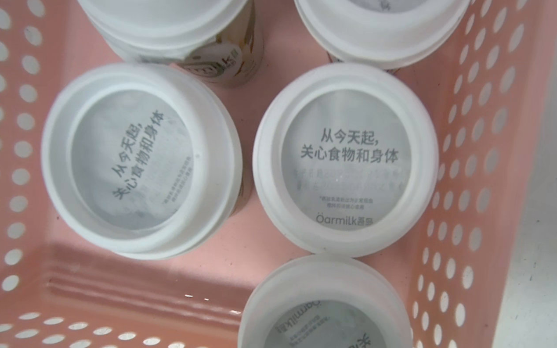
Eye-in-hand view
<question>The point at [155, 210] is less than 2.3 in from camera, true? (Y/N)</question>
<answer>N</answer>
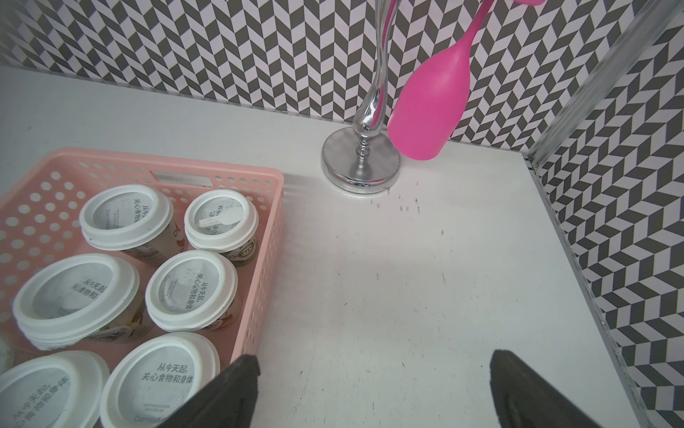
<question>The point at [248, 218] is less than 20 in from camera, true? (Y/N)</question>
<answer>Y</answer>
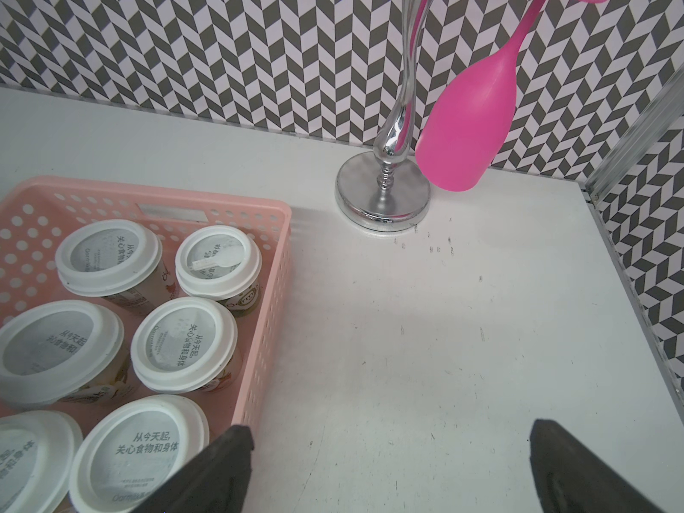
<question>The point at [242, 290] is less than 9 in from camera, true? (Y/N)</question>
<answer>N</answer>
